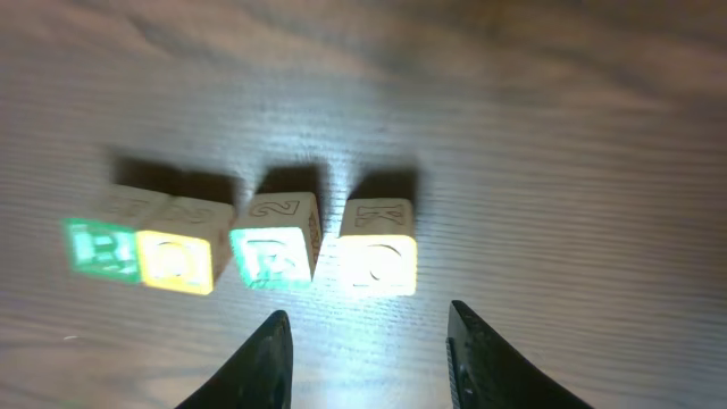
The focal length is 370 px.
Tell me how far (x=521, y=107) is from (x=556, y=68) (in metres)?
0.02

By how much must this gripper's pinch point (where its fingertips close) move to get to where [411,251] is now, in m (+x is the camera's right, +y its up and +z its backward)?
(0.020, 0.016, -0.049)

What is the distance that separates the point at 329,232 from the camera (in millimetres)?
179

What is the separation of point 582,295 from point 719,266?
6.1 centimetres

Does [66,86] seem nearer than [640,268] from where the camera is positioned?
Yes

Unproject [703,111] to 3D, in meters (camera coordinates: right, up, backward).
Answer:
(0.133, 0.035, -0.141)

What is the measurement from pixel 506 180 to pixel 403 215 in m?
0.05

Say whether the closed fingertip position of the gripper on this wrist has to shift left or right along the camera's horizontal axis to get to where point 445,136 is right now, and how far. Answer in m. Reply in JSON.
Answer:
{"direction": "right", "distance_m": 0.036}

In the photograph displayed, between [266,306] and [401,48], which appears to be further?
[266,306]

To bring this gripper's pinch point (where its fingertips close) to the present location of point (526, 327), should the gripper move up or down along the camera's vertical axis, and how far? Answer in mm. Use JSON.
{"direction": "down", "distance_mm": 33}

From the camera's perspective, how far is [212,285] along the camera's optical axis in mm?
160

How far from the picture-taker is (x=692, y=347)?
7.81 inches

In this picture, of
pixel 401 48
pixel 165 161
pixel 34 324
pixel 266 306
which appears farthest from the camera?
pixel 34 324

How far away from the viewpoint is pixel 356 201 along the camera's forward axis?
167 mm

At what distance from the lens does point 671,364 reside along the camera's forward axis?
0.20 m

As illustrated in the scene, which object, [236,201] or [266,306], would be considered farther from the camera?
[266,306]

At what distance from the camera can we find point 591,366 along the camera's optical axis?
0.21m

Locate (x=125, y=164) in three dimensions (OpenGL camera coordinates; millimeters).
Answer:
(-108, 18, -168)

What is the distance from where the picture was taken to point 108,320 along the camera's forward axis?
0.721 ft

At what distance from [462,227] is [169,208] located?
13.5 cm

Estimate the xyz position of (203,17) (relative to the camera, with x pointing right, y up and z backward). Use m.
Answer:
(-0.058, 0.069, -0.137)

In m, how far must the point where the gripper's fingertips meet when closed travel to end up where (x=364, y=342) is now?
0.13

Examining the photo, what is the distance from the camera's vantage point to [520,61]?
13.7cm

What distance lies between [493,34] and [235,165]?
0.12 metres

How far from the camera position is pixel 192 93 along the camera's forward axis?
0.15 meters

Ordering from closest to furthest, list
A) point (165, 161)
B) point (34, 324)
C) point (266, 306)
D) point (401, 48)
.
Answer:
point (401, 48) → point (165, 161) → point (266, 306) → point (34, 324)

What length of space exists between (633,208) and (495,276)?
0.07 meters
